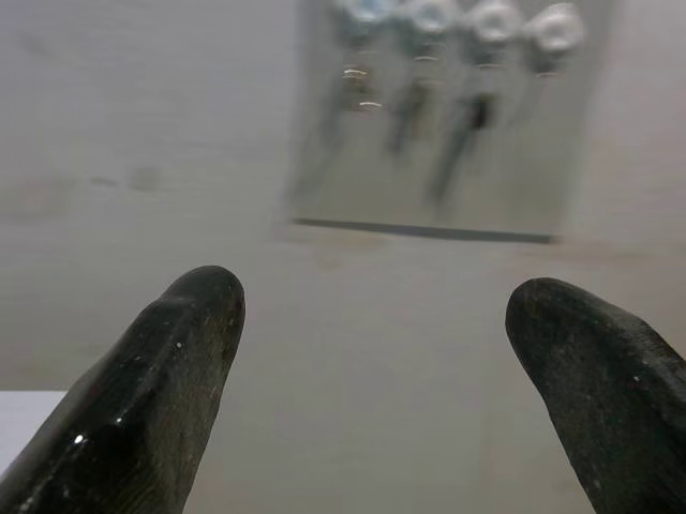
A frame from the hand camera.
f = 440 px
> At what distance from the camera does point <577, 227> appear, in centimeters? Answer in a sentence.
Point <577, 227> lies at roughly 49.5 centimeters from the camera.
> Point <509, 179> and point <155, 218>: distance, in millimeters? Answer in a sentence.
The direct distance between point <509, 179> and point <155, 218> works out to 372 millimeters.
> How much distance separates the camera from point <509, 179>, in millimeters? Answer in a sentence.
Point <509, 179> sits 462 millimeters from the camera.
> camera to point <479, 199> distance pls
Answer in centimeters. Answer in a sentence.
The depth of point <479, 199> is 46.5 centimeters.
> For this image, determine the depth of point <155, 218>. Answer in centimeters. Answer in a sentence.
From the viewpoint of this photo, point <155, 218> is 44.5 centimeters away.
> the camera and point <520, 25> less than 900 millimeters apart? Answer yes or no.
yes
